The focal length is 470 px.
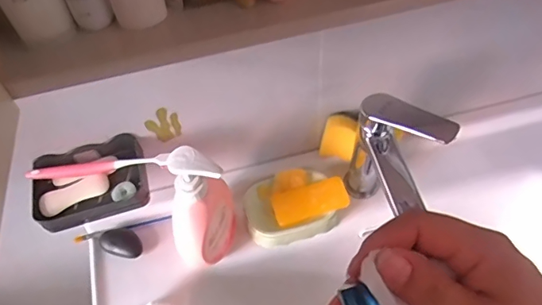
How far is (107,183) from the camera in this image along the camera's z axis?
0.57m

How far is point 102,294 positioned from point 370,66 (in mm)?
474

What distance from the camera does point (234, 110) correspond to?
1.995ft

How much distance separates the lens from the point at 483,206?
2.344ft

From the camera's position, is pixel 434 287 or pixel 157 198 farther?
pixel 157 198

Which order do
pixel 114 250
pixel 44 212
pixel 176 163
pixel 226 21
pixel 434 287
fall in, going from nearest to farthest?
pixel 434 287 < pixel 226 21 < pixel 176 163 < pixel 44 212 < pixel 114 250

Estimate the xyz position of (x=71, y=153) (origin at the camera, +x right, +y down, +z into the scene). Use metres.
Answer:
(-0.248, 0.001, 0.581)

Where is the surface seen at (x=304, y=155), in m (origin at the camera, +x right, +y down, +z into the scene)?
(0.051, 0.004, 0.701)

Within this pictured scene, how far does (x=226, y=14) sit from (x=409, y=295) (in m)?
0.29

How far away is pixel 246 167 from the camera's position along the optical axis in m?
0.69

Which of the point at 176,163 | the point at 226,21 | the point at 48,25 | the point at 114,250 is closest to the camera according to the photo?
the point at 48,25

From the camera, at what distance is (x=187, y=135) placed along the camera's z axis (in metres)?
0.61

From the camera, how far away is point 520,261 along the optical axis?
242 millimetres

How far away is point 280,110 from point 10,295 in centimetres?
67.2

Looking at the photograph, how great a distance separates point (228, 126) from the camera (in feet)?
2.06

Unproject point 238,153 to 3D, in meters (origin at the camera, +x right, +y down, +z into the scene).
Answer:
(-0.047, 0.002, 0.666)

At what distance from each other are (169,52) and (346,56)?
0.28 metres

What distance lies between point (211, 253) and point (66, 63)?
11.71 inches

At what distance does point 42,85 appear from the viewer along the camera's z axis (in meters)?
0.40

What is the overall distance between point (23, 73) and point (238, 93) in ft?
0.86

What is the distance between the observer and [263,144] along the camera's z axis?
67.0 centimetres

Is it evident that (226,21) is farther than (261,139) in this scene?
No

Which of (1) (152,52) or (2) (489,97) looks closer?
(1) (152,52)
